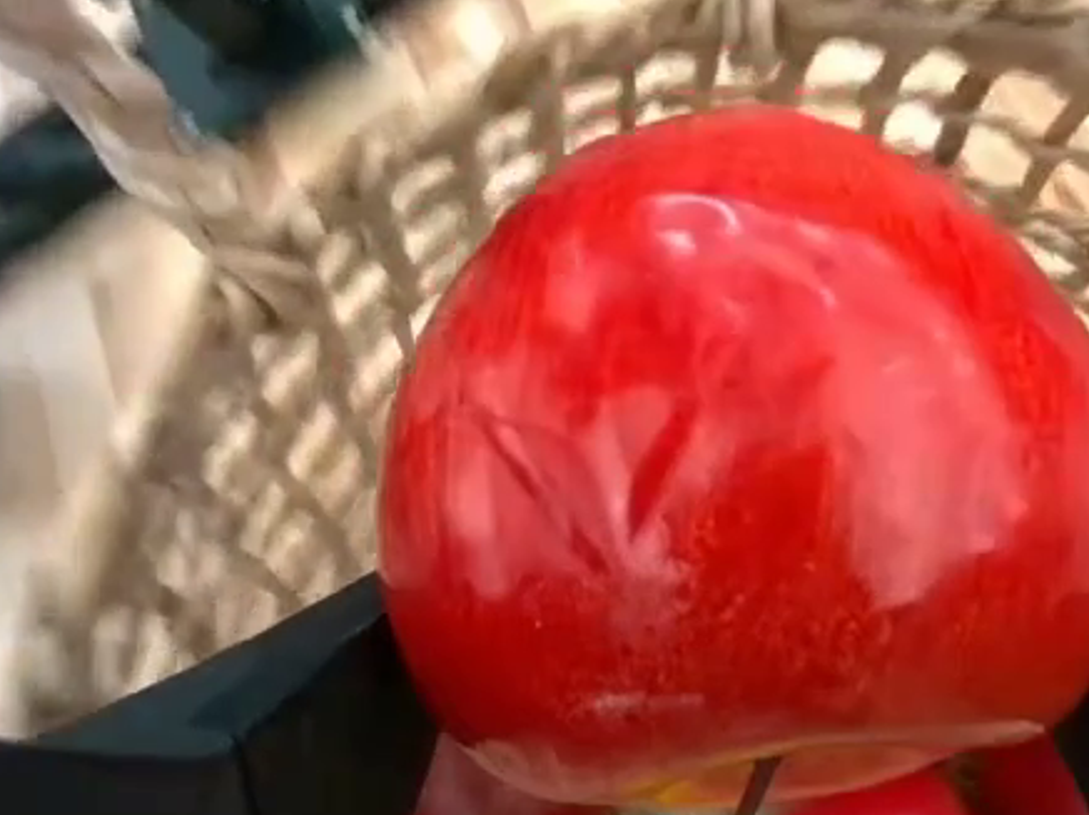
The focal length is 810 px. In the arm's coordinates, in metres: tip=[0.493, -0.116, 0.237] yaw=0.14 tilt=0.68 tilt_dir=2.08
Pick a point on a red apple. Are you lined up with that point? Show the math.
Red apple: pixel (753, 449)
Where the gripper would land if it went straight down: (745, 564)
Offset right in the picture ~ 0.010 m
Offset up in the picture ~ 0.005 m
Picture right, in the arm's axes = (cos(yaw), sin(yaw)) = (cos(0.14), sin(0.14)) = (0.990, 0.140)
Picture up, in the arm's axes = (-sin(yaw), cos(yaw)) = (-0.140, 0.990)
Move = offset right * picture right + offset up * picture up = 0.010 * (0.990, 0.140) + 0.005 * (-0.140, 0.990) = (0.009, 0.006) m
Goal = tip + move = (0.493, -0.116) + (0.009, 0.006) = (0.502, -0.110) m
Distance to move = sqrt(0.009**2 + 0.006**2) = 0.011 m
Lined up (within 0.02 m)? 0.011 < 0.02, so yes
